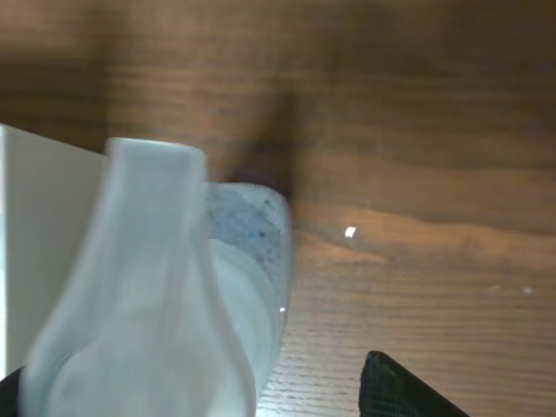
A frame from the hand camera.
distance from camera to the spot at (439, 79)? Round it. Its depth is about 23 cm.
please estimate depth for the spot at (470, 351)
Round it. I'd estimate 23 cm.
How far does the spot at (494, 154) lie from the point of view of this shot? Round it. Estimated at 23 cm.
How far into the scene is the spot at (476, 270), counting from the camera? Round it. It's 23 cm away.
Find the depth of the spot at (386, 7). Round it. About 23 cm from the camera.
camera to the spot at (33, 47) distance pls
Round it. I'd say 23 cm.
